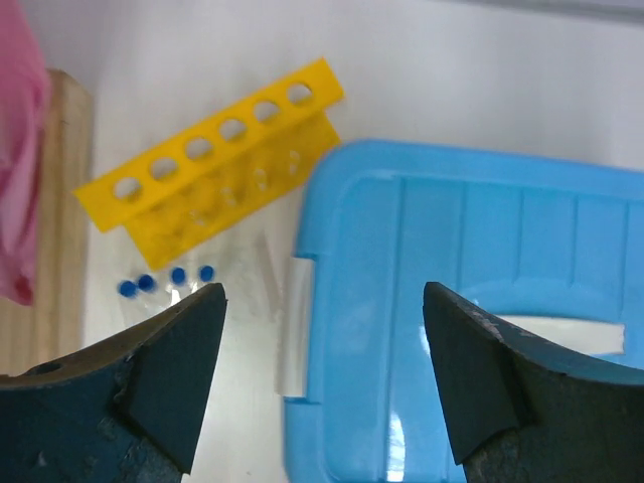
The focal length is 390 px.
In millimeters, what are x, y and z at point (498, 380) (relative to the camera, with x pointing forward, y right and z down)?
(83, 36, 30)

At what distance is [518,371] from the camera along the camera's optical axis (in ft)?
0.247

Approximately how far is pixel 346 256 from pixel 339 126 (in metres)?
0.231

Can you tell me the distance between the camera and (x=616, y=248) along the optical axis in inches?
10.64

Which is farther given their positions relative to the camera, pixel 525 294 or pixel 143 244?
pixel 143 244

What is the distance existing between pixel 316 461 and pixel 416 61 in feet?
1.350

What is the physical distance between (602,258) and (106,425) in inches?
11.98

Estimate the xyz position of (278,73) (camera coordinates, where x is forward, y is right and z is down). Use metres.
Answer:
(0.418, -0.053, -0.178)

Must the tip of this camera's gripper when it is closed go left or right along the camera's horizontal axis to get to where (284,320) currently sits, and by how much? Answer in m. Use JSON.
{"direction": "left", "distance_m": 0.024}

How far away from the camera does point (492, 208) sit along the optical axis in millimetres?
256

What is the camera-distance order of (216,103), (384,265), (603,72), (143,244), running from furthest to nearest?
(603,72) > (216,103) > (143,244) > (384,265)

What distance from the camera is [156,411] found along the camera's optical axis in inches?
3.49

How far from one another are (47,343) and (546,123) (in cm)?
57.4

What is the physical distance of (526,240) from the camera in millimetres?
260

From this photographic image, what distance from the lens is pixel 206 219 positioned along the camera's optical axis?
393mm

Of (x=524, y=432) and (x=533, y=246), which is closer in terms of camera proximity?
(x=524, y=432)

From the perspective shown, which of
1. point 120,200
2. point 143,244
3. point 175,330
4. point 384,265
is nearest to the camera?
point 175,330

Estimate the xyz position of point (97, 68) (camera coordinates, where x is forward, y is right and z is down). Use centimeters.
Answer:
(38.7, -23.1, -17.1)

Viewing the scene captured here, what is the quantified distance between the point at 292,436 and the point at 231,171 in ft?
0.845

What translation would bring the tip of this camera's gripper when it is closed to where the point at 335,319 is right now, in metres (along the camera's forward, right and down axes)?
(0.088, 0.007, 0.028)

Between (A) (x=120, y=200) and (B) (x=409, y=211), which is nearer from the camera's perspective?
(B) (x=409, y=211)

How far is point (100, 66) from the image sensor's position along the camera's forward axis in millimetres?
388

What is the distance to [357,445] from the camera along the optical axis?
0.772ft

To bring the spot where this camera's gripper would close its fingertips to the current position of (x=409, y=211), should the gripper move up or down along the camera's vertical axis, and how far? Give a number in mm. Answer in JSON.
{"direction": "up", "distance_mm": 37}

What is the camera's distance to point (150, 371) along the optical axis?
86mm

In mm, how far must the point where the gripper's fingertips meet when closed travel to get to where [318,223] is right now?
91

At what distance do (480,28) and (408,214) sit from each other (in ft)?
1.126
